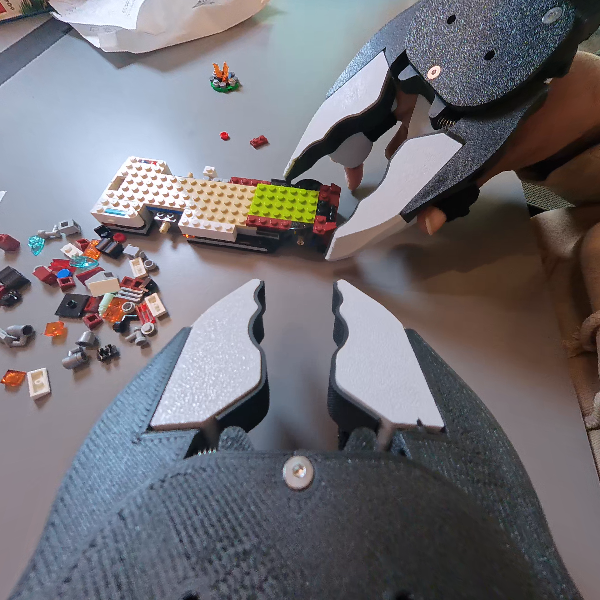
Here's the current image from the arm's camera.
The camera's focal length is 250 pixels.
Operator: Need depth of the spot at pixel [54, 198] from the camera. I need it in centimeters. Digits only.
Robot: 21.3
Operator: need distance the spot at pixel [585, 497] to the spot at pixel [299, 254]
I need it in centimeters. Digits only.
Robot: 21.6
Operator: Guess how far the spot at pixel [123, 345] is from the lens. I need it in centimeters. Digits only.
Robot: 16.2
